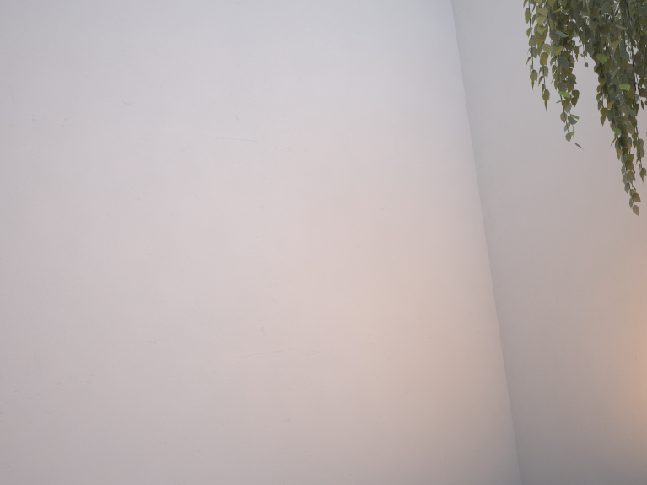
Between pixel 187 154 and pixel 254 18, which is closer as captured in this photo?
pixel 187 154

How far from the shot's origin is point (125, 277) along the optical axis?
281 cm

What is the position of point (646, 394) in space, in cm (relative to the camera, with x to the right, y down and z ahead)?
(142, 68, 291)

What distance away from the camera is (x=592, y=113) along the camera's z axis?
3.22 meters

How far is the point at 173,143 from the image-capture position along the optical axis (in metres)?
3.03

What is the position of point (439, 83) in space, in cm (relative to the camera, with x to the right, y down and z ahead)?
(59, -85, 388)

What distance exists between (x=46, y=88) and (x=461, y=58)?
2.05 m

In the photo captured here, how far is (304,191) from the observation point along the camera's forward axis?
3283mm

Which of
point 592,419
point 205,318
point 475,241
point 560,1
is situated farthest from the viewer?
point 475,241

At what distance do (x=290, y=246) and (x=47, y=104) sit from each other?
3.12ft

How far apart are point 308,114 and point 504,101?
3.41ft

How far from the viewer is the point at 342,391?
314cm

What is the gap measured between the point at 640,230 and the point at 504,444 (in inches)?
52.8

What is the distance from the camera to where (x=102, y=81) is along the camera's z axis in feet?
9.69

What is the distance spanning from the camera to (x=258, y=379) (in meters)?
2.97

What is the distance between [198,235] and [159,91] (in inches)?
22.0

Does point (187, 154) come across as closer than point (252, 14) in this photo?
Yes

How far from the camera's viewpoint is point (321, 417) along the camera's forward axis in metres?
3.06

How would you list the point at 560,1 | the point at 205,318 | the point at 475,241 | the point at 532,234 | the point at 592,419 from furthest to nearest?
the point at 475,241
the point at 532,234
the point at 592,419
the point at 205,318
the point at 560,1

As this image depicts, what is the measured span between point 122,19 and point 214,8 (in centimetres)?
38

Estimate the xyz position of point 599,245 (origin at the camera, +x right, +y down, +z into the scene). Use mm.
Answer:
(1256, 1, 3164)

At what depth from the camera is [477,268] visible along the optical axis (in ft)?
12.2

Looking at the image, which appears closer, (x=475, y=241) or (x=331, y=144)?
(x=331, y=144)
